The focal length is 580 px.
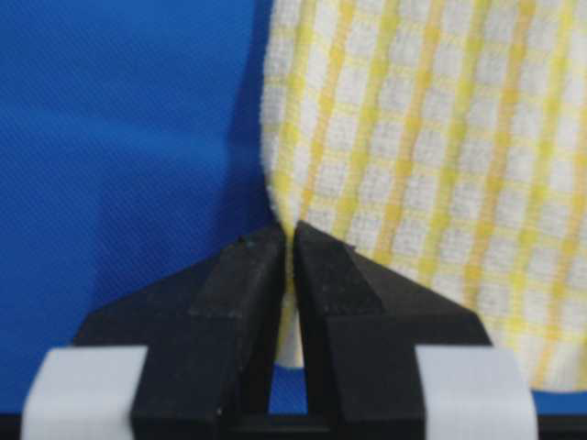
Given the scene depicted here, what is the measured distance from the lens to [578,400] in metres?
0.170

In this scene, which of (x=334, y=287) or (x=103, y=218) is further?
(x=103, y=218)

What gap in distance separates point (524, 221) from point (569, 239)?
0.048 ft

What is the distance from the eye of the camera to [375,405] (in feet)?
0.224

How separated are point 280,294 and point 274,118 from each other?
4.7 cm

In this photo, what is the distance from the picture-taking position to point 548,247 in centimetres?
16.9

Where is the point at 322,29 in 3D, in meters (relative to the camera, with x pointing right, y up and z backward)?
(0.011, 0.051, -0.160)

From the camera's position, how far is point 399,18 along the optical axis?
167 millimetres

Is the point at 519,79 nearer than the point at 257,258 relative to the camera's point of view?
No

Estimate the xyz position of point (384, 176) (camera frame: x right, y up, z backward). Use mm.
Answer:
(28, 11, -163)

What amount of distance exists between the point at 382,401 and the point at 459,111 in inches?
4.67

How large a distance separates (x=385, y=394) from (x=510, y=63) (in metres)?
0.131

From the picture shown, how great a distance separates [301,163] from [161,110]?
46 millimetres

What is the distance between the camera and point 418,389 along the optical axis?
7.0cm

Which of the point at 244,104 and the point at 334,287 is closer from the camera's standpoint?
the point at 334,287

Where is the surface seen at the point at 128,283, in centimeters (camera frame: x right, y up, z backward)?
(-4.4, -1.9, -16.5)

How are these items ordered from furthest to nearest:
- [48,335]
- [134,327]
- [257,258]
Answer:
[48,335] → [257,258] → [134,327]

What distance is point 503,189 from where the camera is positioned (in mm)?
167

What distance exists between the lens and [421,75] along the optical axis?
0.167 m

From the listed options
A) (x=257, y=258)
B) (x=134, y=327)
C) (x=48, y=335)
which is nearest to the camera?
(x=134, y=327)

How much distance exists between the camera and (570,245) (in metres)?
0.169

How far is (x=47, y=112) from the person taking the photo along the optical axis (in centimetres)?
16.6

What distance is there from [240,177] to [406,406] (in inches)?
4.34
